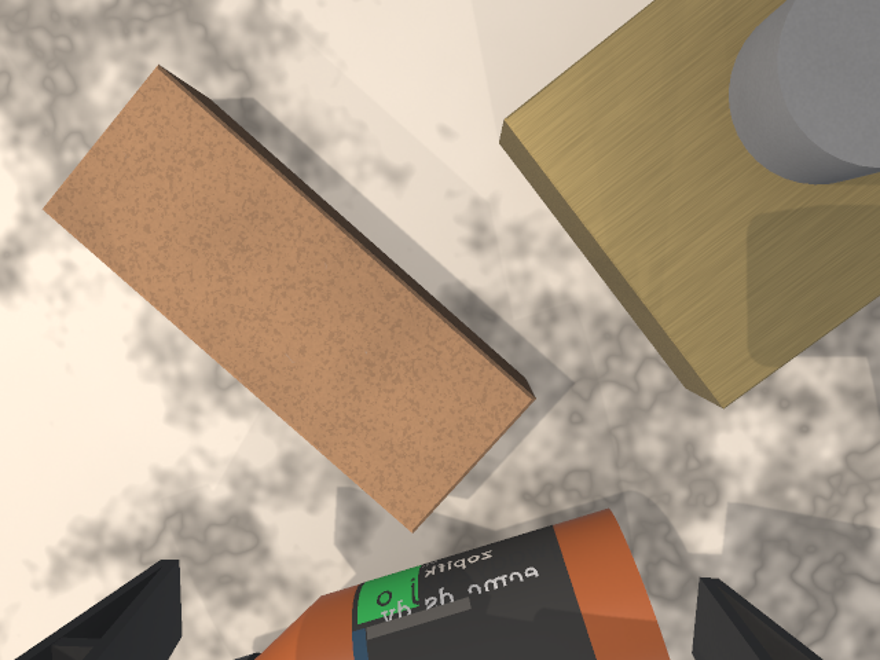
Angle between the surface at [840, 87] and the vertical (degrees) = 90
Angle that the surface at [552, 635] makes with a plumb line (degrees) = 66
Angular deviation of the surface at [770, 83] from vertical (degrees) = 0
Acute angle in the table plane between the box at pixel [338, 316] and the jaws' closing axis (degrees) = 40
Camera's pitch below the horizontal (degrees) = 85
